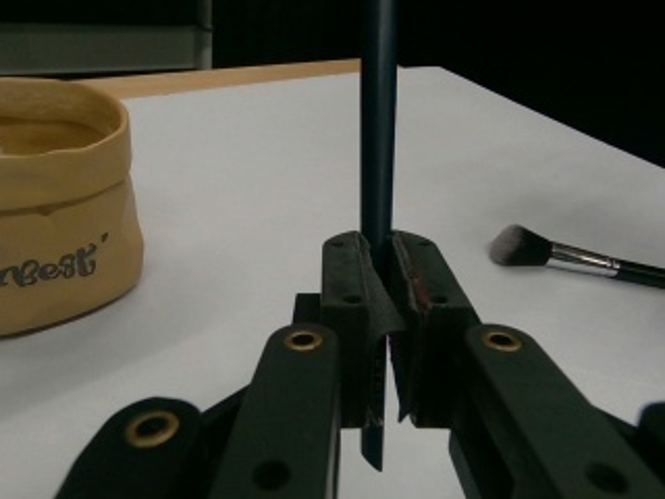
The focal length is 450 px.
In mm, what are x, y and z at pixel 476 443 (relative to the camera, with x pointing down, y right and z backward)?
(30, 22, -70)

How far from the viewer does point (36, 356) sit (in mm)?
172

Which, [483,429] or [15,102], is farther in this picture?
[15,102]

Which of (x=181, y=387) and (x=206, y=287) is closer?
(x=181, y=387)

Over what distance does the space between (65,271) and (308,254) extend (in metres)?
0.121

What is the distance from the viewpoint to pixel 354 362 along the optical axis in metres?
0.077

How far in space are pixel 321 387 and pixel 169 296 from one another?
16.5 centimetres

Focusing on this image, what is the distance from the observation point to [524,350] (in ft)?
0.226

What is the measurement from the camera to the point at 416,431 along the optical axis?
0.178 m

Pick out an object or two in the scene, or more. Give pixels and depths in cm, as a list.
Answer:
- pot [25, 208]: 14.8 cm
- brush handle [377, 125]: 8.7 cm

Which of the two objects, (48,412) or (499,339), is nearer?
(499,339)

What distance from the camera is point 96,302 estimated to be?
0.617 feet

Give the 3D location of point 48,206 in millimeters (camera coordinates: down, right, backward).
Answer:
(-15, -96, -152)

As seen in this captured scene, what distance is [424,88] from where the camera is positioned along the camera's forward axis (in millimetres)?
537

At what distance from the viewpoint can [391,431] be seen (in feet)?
0.578

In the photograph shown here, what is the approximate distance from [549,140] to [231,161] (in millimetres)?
343

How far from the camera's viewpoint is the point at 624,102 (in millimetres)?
886

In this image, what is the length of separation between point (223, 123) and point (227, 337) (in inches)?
8.69
